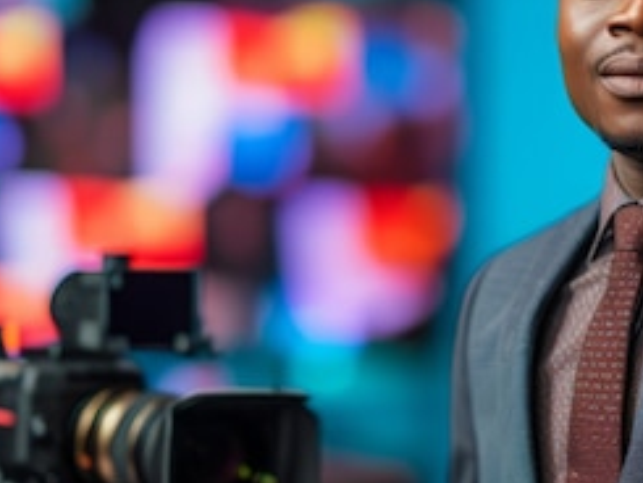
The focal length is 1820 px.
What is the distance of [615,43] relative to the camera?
1.26 meters

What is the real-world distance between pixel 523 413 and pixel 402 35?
23.4 feet

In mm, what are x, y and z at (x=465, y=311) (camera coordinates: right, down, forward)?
(120, 58, 1513)

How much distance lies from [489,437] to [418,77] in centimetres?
708

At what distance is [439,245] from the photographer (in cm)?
853

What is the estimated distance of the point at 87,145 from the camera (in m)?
8.31

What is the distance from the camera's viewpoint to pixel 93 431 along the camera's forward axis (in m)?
1.93

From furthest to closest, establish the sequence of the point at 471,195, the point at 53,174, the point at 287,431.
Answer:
the point at 53,174
the point at 471,195
the point at 287,431

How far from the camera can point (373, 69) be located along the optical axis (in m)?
8.39

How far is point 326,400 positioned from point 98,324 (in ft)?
21.1

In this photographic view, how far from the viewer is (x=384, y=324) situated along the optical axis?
27.8 ft

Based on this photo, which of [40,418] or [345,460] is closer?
[40,418]

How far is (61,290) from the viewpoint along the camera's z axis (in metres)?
2.03

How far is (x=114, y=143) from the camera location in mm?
8328

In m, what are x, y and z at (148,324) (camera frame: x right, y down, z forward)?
(-0.19, 0.09, 2.02)

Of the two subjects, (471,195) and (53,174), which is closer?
(471,195)

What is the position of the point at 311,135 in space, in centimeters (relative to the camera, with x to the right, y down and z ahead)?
(-5, -49, 845)

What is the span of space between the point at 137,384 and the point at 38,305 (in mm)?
6233

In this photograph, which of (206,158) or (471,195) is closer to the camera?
(471,195)

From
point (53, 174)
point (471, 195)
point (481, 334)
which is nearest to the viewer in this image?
point (481, 334)

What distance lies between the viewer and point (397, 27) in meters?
8.39

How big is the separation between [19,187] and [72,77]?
551 mm

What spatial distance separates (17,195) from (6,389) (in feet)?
20.8
